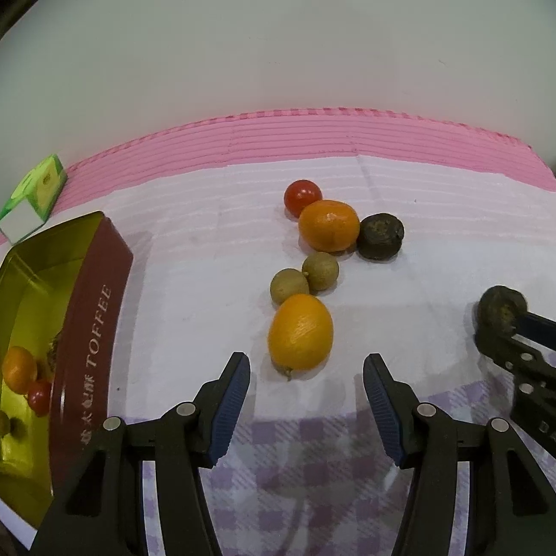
To grasp the dark fruit at pixel (382,232), the gripper must open about 0.03 m.
The distance from the camera to the tomato at pixel (301,193) comes out to 0.19 m.
The range from the camera to the dark fruit at pixel (382,232) is 0.17 m.
